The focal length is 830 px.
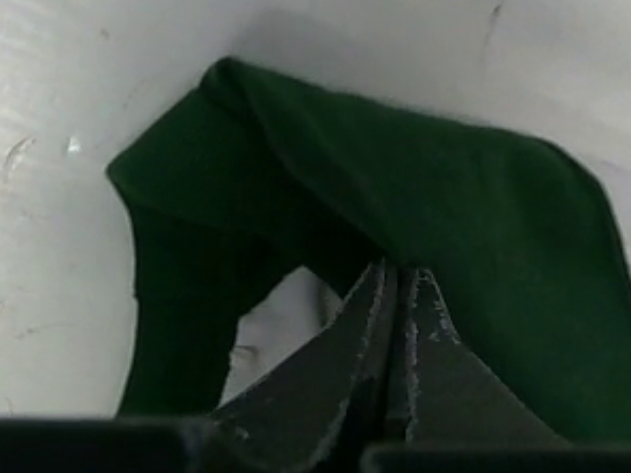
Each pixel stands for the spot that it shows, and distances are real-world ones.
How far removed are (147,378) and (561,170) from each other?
0.116m

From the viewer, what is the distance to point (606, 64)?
20.6cm

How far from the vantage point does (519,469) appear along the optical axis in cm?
3.3

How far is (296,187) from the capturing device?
19.5 cm

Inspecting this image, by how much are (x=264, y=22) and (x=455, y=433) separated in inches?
5.18

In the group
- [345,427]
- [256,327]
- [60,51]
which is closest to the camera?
[345,427]

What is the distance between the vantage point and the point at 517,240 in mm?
209

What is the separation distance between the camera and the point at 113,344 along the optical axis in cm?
20.9

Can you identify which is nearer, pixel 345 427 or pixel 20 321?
pixel 345 427

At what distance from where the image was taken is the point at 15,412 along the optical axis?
0.211 m

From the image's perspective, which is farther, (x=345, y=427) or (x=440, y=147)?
(x=440, y=147)

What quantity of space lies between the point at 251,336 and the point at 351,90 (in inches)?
2.55

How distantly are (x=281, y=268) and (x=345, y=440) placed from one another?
129 mm

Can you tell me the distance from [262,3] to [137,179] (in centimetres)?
4.8

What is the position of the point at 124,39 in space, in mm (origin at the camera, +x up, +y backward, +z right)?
(43, -184, -40)

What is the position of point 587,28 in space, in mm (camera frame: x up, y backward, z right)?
(53, -202, 69)

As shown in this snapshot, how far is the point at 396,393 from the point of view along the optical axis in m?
0.093

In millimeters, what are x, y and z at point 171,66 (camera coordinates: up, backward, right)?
(38, -188, -31)

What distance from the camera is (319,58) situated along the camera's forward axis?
19.3cm

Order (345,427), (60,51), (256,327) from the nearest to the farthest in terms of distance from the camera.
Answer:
(345,427), (60,51), (256,327)

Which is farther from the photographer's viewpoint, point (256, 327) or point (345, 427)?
point (256, 327)

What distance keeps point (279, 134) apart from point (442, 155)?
0.133ft

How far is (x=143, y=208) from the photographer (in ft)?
0.643
